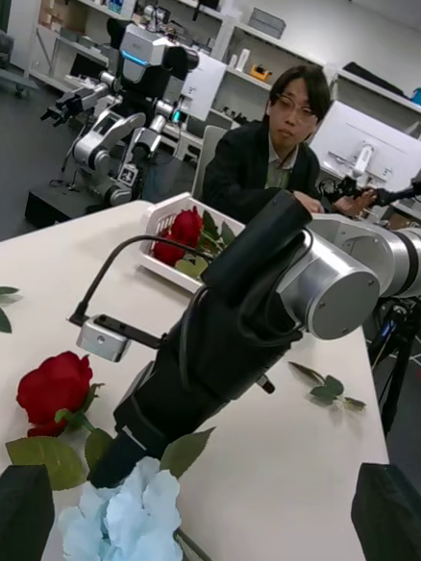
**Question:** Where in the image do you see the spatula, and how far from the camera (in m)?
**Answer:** spatula not visible

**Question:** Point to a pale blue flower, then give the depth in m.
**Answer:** [121, 533], 0.22 meters

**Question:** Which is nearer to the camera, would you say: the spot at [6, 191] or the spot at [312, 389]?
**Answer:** spot at [312, 389]

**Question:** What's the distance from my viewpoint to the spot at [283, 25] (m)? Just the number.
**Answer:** 5.27

